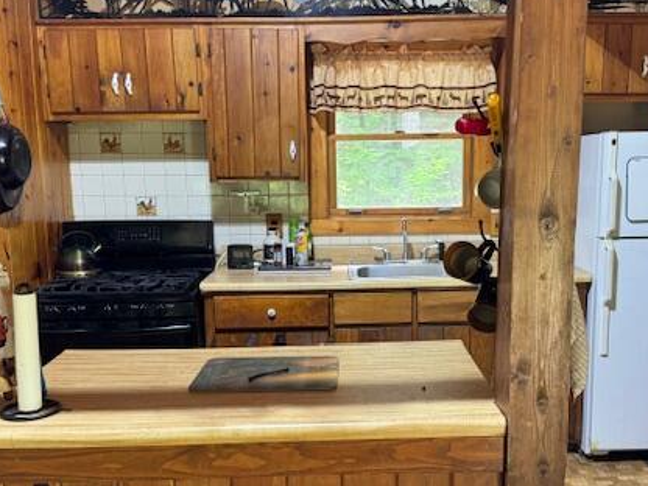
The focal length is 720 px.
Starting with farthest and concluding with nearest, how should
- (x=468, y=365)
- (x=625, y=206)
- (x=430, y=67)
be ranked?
(x=430, y=67)
(x=625, y=206)
(x=468, y=365)

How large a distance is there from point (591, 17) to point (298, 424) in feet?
9.00

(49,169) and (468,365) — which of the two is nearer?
(468,365)

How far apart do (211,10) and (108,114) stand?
0.70 meters

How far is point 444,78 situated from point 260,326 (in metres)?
1.52

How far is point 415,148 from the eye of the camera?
152 inches

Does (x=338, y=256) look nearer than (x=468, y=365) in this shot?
No

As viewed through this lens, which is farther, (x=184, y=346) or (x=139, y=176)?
(x=139, y=176)

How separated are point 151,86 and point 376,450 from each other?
2478 mm

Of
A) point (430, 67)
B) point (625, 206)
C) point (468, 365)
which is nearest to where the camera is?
point (468, 365)

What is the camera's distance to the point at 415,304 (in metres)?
3.25

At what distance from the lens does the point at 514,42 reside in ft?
4.34

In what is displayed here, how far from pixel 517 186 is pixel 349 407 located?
580mm

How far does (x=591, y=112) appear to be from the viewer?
3.72 meters

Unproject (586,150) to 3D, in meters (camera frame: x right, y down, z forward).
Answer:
(1.21, -0.43, 3.32)

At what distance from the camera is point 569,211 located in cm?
134

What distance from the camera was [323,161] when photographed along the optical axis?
12.6 feet

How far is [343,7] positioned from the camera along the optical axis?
3.49 meters

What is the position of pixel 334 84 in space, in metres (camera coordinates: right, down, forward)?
(0.05, -0.78, 3.63)

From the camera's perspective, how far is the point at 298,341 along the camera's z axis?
3.28 meters

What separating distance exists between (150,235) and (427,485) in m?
2.68

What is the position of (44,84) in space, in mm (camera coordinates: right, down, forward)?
(-1288, -727, 3462)

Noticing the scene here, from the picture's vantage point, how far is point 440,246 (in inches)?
142
